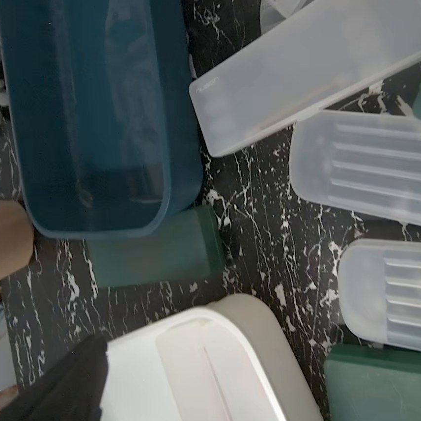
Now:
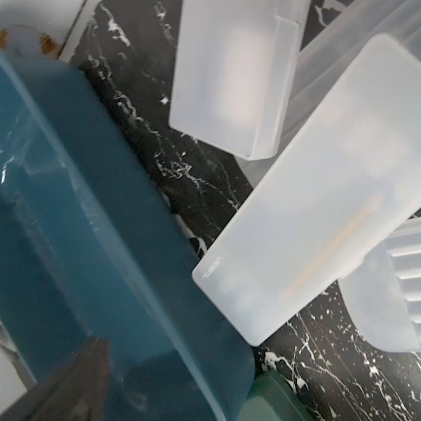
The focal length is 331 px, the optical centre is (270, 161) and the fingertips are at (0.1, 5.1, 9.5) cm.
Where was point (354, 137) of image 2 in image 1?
[349, 23]
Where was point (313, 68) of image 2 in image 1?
out of view
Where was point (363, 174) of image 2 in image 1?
[344, 54]
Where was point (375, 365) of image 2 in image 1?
[288, 220]
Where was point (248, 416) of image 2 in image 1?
[176, 227]
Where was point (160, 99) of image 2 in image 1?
out of view
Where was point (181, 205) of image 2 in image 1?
[197, 48]
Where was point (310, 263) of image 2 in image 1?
[279, 111]
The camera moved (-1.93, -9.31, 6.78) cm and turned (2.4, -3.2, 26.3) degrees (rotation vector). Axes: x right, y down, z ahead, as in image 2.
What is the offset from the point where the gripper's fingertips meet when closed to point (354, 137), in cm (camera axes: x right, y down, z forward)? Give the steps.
Same point in image 1: (349, 23)
Lens distortion: small
With the camera's turn undone = (349, 23) rotated by (-2.4, 3.2, -26.3) degrees = (300, 13)
Shift in y = 13 - 137 = -124 px
Pixels from centre = 13 - 161 = -148 px
Depth = (focal length · move down - pixels from centre · move ahead) / shift = (331 · (-9.31) - (-148) · 6.78) / (-124) = (-3081.61 - (-1003.44)) / (-124) = -2078.17 / (-124) = 16.8 cm
Right of the camera = (x - centre x) · depth / focal length = (354 - 270) · 16.8 / 331 = 4.3 cm
Down from the camera = (y - centre y) · depth / focal length = (137 - 161) · 16.8 / 331 = -1.2 cm
From the fingertips = (right, down, depth) - fingertips = (4.3, -1.2, 16.8) - (0.1, 5.1, 9.5) = (4.2, -6.3, 7.3) cm
Would the fingertips close on that exact spot? no
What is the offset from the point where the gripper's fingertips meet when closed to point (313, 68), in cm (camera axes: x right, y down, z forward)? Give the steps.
Same point in image 1: out of view, so can't triangulate
Depth ≈ 20.0 cm
Right of the camera ≈ 2.6 cm
Down from the camera ≈ -5.3 cm
From the fingertips = (right, down, depth) - fingertips = (2.6, -5.3, 20.0) - (0.1, 5.1, 9.5) = (2.5, -10.4, 10.5) cm
Would the fingertips close on that exact spot? no
